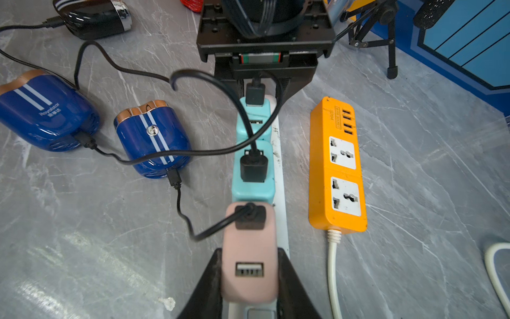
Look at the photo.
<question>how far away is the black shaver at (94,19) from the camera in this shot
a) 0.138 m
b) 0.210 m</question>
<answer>b)</answer>
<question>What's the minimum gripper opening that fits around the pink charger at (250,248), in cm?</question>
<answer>2.5 cm.</answer>
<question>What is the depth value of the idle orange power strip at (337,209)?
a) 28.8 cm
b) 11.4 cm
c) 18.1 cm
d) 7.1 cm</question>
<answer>c)</answer>
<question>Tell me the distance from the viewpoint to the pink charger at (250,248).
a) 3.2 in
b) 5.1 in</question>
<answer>a)</answer>
